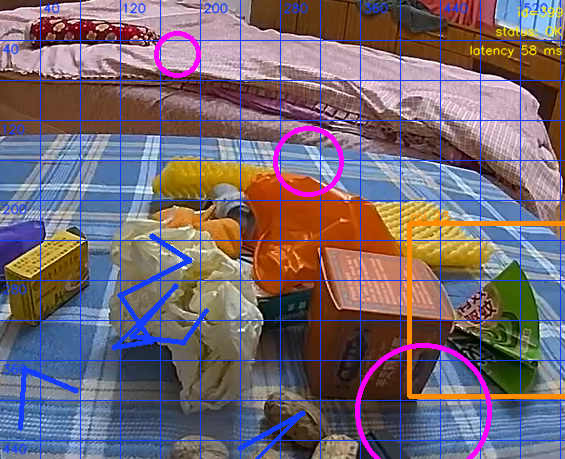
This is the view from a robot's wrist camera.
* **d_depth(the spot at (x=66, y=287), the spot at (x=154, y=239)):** 4.0 centimeters.
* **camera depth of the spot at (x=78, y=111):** 130.6 centimeters.
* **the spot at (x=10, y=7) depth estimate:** 180.8 centimeters.
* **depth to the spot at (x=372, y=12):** 313.9 centimeters.
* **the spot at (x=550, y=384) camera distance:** 21.9 centimeters.
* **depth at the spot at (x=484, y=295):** 25.5 centimeters.
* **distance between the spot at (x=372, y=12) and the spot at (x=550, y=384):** 334.5 centimeters.
